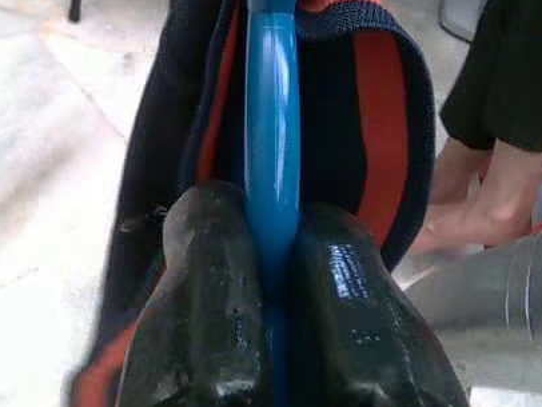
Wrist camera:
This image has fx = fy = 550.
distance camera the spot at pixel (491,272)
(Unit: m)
0.392
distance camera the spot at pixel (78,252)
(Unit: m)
0.838
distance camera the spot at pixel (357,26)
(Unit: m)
0.093
